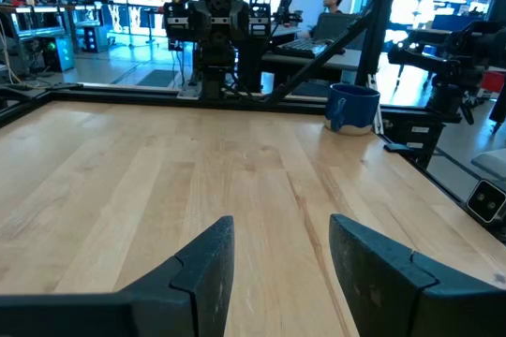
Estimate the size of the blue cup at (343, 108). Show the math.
Actual span ≈ 9.9 cm
Opposite edges: (326, 105), (375, 114)
Apparent span = √((375 - 326)² + (114 - 105)²) = 50 px
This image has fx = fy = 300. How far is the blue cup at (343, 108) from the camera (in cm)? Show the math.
Depth = focal length · actual span / apparent span = 300 · 9.9 / 50 = 59.4 cm
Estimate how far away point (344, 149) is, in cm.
56.2
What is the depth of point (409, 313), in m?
0.061
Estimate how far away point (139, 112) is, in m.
0.654
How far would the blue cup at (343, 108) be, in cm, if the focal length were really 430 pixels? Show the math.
Depth = focal length · actual span / apparent span = 430 · 9.9 / 50 = 85.1 cm
